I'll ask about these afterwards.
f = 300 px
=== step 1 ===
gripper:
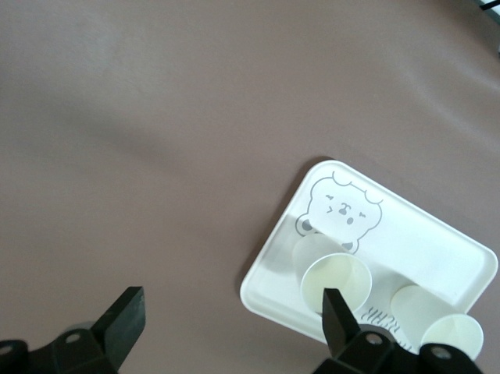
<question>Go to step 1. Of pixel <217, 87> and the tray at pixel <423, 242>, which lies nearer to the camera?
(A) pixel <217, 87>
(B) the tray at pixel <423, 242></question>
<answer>(A)</answer>
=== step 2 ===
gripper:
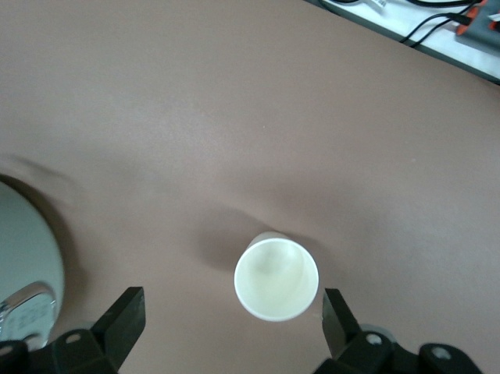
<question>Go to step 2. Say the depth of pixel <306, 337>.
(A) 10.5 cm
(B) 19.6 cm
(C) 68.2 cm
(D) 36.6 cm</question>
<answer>(D)</answer>
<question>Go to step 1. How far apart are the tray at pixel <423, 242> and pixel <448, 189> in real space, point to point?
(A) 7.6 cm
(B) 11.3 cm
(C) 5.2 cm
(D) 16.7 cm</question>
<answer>(A)</answer>
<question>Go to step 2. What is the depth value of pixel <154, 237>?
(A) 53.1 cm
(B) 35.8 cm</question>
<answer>(B)</answer>
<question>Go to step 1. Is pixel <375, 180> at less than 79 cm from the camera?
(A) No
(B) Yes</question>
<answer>(B)</answer>
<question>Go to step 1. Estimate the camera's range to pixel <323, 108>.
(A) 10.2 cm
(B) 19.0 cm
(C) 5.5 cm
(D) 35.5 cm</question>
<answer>(D)</answer>
